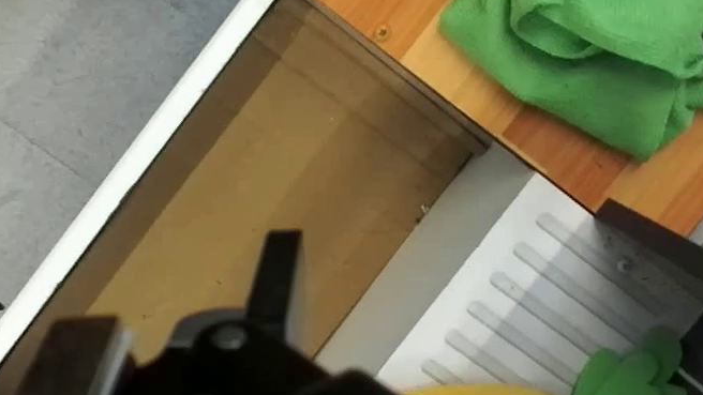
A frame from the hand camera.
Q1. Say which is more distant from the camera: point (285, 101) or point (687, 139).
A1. Point (285, 101)

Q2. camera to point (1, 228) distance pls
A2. 0.898 m

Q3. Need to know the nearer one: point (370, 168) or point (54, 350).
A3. Point (54, 350)

